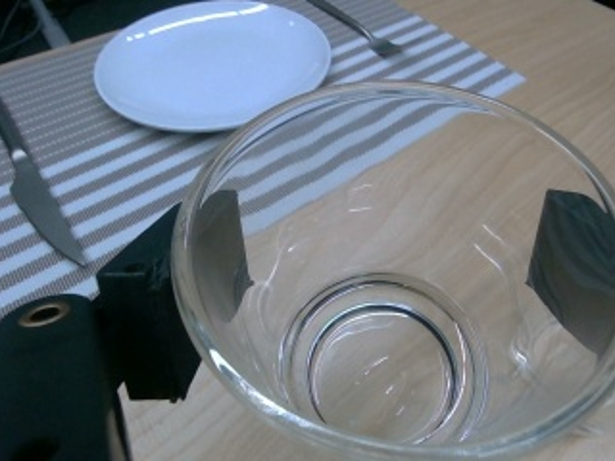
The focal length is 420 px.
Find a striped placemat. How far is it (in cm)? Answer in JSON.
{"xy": [120, 168], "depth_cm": 30.7}
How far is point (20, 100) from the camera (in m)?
0.348
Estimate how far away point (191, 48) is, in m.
0.389
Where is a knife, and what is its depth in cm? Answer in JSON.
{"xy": [35, 200], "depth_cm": 28.3}
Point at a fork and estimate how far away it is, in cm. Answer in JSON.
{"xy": [383, 47], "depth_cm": 41.6}
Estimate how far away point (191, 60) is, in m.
0.379
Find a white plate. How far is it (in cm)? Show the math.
Location: (208, 62)
Opposite edges: (94, 76), (329, 55)
Span in pixels = √((329 - 94)² + (76 - 55)²) = 236 px
True span ≈ 19.8 cm
Depth = focal length · true span / span in pixels = 420 · 19.8 / 236 = 35.2 cm
